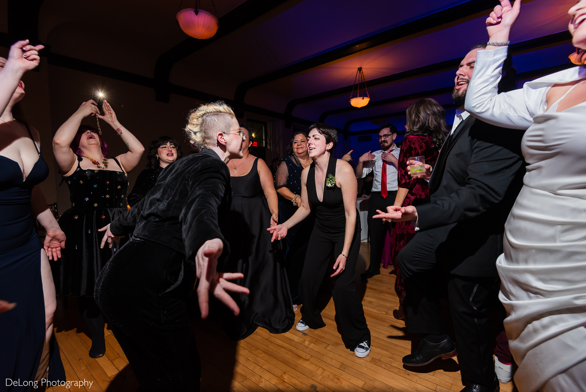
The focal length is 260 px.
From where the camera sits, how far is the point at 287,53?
6438 millimetres

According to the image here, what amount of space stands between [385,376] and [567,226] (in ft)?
4.52

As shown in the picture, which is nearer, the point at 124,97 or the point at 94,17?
the point at 94,17

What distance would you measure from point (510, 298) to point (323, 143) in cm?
147

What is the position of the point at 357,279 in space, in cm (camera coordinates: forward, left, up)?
(329, -82, -105)

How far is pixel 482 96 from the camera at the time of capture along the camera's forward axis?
1111mm

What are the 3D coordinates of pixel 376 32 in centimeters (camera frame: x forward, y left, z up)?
(578, -185, 365)

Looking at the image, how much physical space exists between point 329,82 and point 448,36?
3.63 metres

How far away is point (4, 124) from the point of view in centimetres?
124

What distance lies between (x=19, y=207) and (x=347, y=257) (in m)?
1.89

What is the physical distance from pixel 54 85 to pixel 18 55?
5.08 metres

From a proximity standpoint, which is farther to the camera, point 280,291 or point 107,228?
point 280,291

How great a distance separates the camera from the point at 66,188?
16.7 ft

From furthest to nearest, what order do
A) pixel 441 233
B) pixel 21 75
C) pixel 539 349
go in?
pixel 441 233 → pixel 21 75 → pixel 539 349

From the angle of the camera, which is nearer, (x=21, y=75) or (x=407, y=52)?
(x=21, y=75)

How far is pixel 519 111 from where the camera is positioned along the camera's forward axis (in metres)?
1.01

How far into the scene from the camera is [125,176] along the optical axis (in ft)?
7.06

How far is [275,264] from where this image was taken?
2.32m

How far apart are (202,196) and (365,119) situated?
1424 cm

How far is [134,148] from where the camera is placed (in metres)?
2.15

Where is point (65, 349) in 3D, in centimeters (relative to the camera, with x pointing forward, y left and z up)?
(201, 177, -119)

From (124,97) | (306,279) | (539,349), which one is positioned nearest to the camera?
(539,349)

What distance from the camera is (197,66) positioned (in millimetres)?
6910
